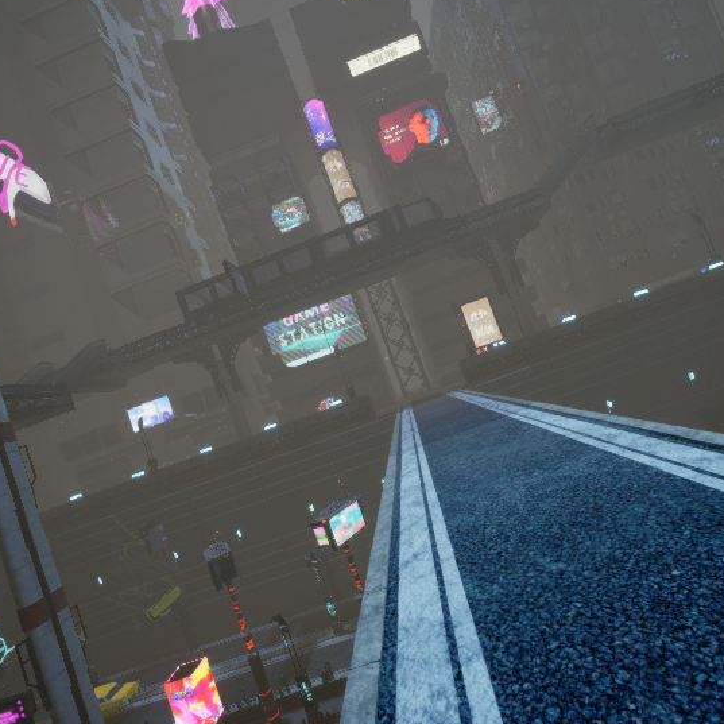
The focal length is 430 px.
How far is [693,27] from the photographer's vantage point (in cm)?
4294

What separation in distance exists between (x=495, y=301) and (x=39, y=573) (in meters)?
40.1

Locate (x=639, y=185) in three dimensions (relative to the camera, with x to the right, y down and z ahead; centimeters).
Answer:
(2689, -1705, 4145)

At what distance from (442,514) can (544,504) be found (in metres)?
1.60

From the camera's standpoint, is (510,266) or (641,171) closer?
(510,266)

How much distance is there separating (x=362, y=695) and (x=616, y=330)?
115 ft

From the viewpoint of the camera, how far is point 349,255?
113ft

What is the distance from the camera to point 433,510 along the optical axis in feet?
22.7

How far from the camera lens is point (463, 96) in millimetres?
61826

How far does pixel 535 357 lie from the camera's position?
107ft

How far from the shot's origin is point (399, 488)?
9213 millimetres

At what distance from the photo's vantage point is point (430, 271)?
43857 mm

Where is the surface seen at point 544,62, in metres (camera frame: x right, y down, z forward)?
(18.08, -29.62, 42.82)

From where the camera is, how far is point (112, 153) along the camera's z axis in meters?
53.2

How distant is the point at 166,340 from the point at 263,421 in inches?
713

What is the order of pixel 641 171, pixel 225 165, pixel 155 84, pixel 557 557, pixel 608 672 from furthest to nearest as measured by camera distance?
pixel 155 84 → pixel 225 165 → pixel 641 171 → pixel 557 557 → pixel 608 672

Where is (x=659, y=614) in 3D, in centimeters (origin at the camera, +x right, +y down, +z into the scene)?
(209, 177, 296)

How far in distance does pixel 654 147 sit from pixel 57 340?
6827cm

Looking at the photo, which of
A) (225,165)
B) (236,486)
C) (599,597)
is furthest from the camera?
(225,165)

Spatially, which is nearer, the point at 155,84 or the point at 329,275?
the point at 329,275

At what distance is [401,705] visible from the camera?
3042mm

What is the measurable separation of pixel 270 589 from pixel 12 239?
52.0 metres

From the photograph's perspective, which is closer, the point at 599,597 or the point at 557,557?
the point at 599,597
